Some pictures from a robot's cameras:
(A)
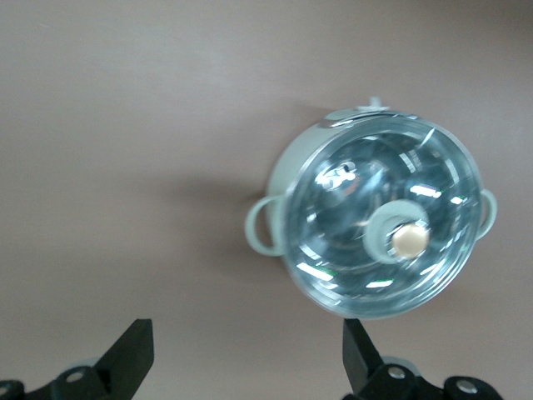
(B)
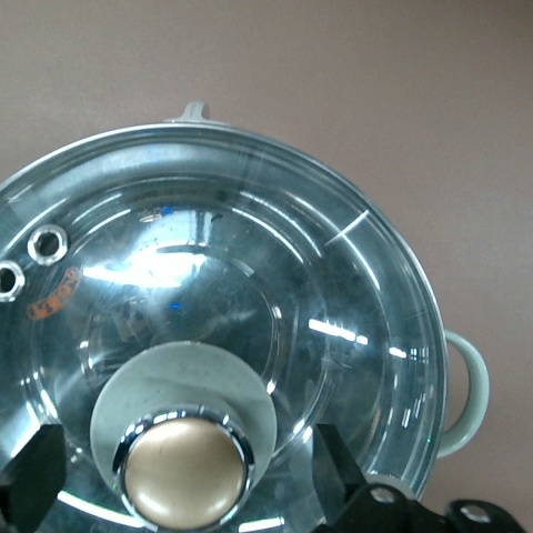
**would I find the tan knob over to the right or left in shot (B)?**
left

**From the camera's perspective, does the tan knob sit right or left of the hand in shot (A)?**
right

